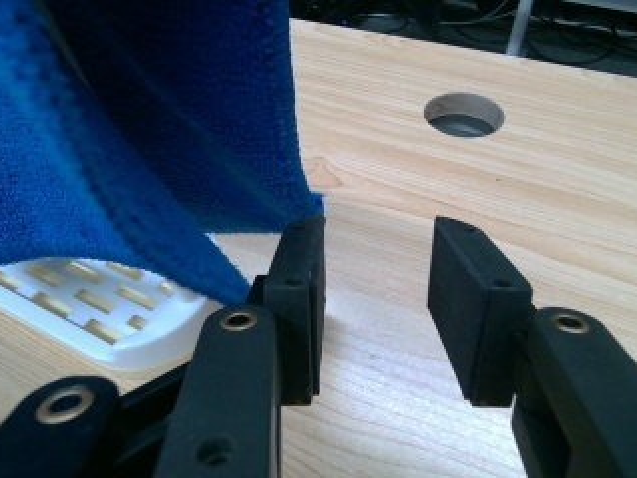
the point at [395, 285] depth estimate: 0.19 m
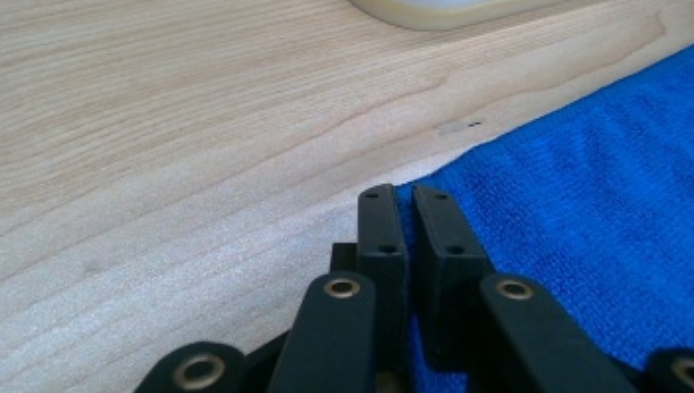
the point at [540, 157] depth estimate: 0.14 m
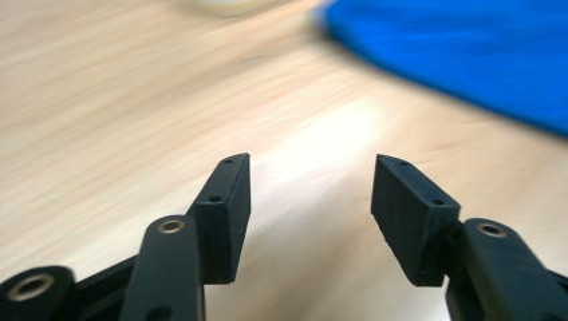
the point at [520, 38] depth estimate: 0.19 m
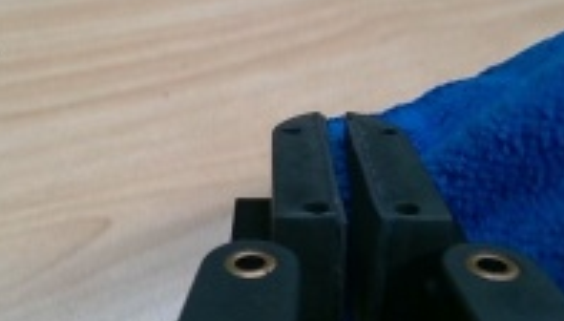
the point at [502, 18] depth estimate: 0.31 m
